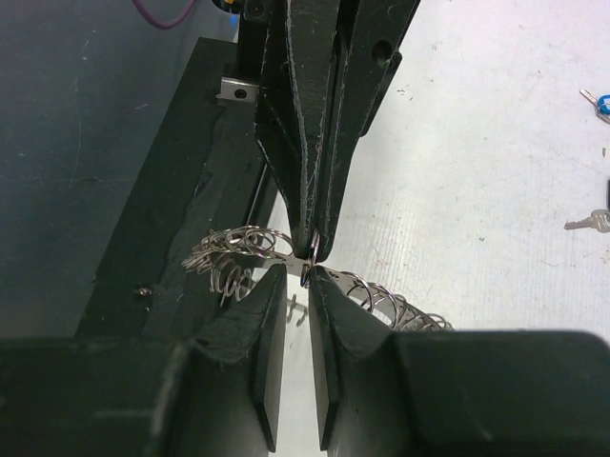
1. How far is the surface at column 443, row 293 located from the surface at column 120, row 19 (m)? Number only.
0.535
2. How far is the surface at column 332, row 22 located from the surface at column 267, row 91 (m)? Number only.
0.048
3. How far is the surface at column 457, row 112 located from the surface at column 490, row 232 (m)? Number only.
0.150
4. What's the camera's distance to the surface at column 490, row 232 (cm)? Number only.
39.1
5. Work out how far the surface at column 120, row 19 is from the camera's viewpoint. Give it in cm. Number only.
50.1
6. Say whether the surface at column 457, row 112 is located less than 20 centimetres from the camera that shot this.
No.
